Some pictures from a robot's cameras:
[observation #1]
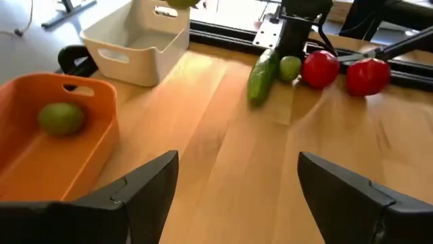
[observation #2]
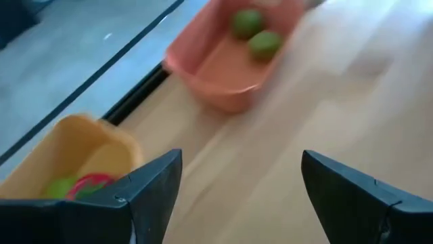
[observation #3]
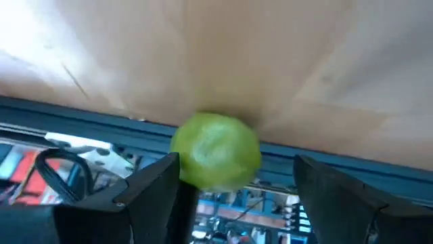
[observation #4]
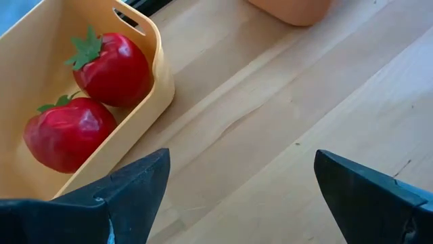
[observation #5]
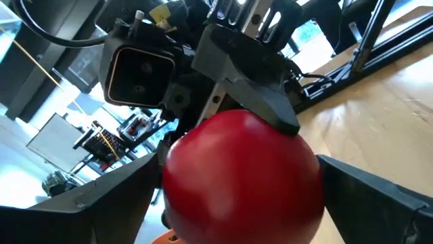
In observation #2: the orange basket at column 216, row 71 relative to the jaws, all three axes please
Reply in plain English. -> Head 1.4 cm to the left, 1.2 cm up and 29.0 cm forward.
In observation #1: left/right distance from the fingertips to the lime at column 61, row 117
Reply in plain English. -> Roughly 22.2 cm to the left for the lime at column 61, row 117.
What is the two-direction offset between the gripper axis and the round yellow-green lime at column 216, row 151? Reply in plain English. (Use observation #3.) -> Roughly 1.1 cm to the left and 0.4 cm up.
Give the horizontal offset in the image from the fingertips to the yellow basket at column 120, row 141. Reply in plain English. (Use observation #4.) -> Just about 9.6 cm to the left.
